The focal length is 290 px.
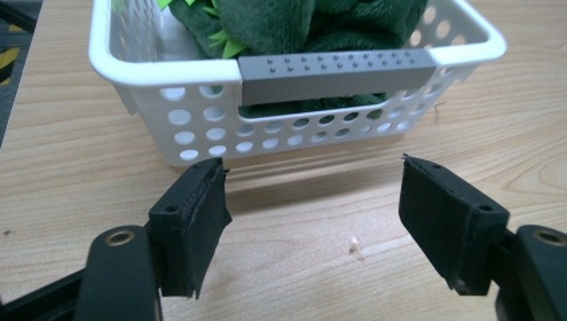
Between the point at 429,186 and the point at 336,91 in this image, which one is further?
the point at 336,91

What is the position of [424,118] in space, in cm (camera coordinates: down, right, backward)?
(-3.0, 10.1, -20.7)

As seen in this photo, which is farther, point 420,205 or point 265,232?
point 265,232

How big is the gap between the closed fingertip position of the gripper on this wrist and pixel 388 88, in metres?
0.052

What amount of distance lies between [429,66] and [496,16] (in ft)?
0.893

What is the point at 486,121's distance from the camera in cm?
21.3

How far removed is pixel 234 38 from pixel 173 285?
0.115 metres

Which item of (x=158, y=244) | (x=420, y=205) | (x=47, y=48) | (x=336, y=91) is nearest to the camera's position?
(x=158, y=244)

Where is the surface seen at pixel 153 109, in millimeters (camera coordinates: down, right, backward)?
(-20, -51, -113)

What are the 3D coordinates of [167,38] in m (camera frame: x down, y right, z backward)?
(-0.092, -0.087, -0.216)

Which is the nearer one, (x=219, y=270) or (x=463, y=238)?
(x=463, y=238)

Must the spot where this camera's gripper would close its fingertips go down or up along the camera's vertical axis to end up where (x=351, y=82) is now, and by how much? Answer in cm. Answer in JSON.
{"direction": "up", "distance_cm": 3.8}

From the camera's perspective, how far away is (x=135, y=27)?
0.153 m

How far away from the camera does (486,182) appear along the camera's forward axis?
0.181 metres

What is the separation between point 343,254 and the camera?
148 millimetres

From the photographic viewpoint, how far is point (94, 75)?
19.0cm

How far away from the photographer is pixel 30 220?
13.8 centimetres

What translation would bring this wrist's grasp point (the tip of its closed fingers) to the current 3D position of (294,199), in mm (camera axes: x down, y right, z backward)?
(14, -3, -48)

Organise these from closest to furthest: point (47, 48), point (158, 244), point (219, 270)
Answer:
point (158, 244) → point (219, 270) → point (47, 48)

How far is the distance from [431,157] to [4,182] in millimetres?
241

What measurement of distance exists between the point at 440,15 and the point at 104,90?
8.13 inches

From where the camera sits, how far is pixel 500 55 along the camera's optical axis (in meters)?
0.128

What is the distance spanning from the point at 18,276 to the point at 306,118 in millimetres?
147

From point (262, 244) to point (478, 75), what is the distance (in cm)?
22.8

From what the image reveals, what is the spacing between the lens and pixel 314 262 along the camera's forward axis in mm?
144

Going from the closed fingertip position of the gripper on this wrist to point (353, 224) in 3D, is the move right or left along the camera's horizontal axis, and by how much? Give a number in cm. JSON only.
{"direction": "right", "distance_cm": 2.8}

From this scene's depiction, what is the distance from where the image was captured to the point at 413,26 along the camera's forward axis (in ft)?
0.539
